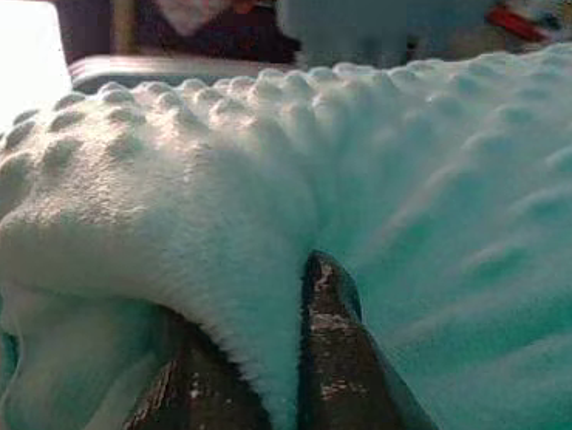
### Is point column 347, row 130 less than 6cm out from the lens?
1. Yes 2. No
2

### Give the 3D distance separating point column 136, row 237 and point column 8, row 180.
1. 5.7cm 2. 8.0cm 3. 11.2cm 4. 4.0cm
1

### Say the depth of point column 521, row 158.
1. 29.7cm 2. 14.2cm
2

### Is point column 88, row 330 or is point column 8, row 180 the farther one from the camera?
1. point column 8, row 180 2. point column 88, row 330
1

### Which is at less depth: point column 387, row 283 or point column 136, row 237?
1. point column 387, row 283 2. point column 136, row 237
2

### What is the Euclidean distance between point column 512, row 347 and point column 88, row 330?
1. 3.4cm 2. 6.7cm
2

